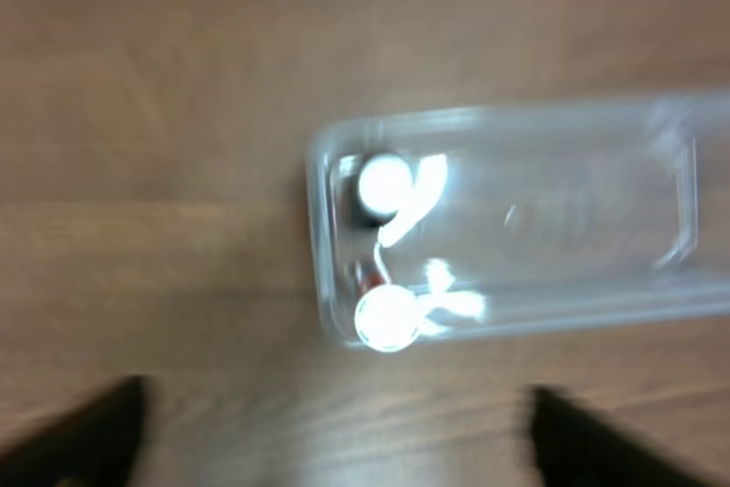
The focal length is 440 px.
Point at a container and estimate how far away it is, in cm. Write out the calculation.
Position in the image: (579, 217)
Endpoints: (533, 106), (556, 327)
Size in the image = √((556 - 533)² + (327 - 106)²) = 222 px
Physical size ≈ 18.0 cm
Distance = focal length · physical size / size in the image = 440 · 18.0 / 222 = 35.7 cm
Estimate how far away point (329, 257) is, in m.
0.35
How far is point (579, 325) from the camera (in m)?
0.36
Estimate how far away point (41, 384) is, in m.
0.35
